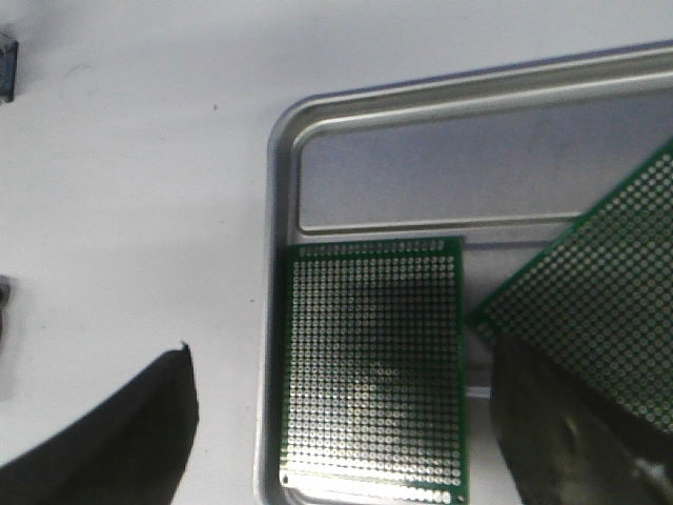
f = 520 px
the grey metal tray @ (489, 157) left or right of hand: Right.
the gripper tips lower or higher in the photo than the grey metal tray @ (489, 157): Lower.
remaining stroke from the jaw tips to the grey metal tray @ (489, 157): 7.1cm.
